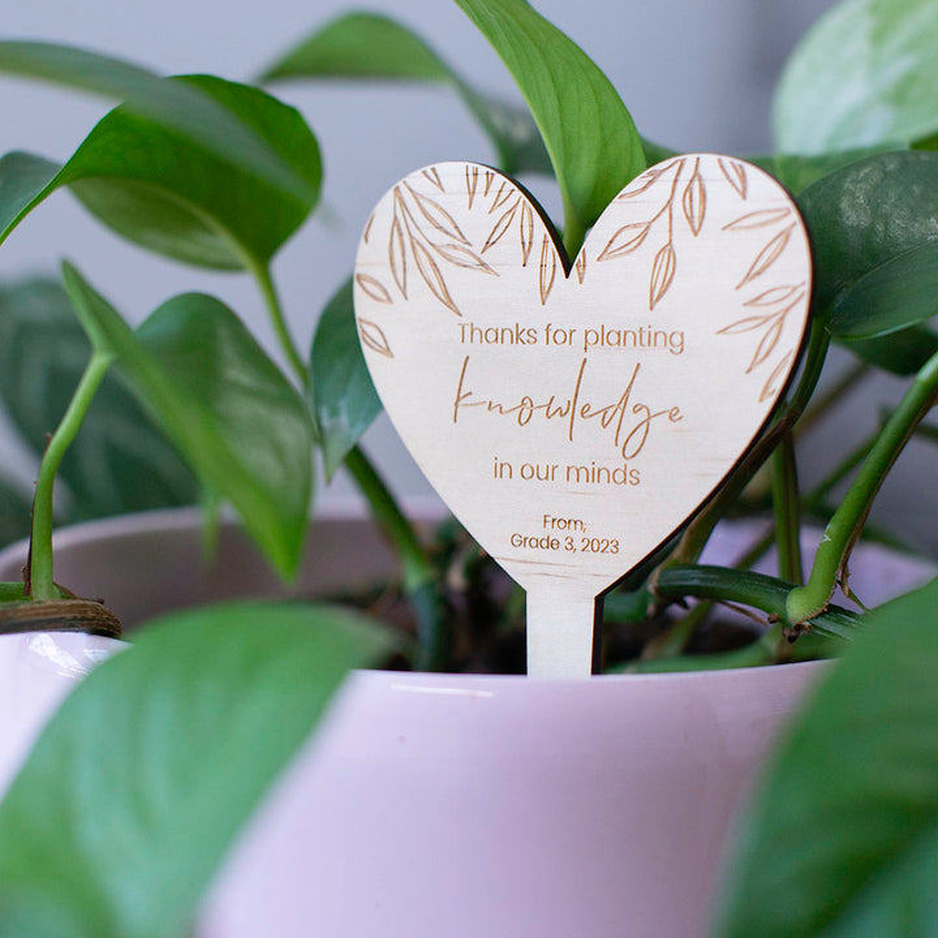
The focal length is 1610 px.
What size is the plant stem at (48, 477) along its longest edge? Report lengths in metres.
0.044m
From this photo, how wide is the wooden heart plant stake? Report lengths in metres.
0.075m
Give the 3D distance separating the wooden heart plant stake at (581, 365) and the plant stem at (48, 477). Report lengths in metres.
0.094m
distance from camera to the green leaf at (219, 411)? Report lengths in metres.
0.260m
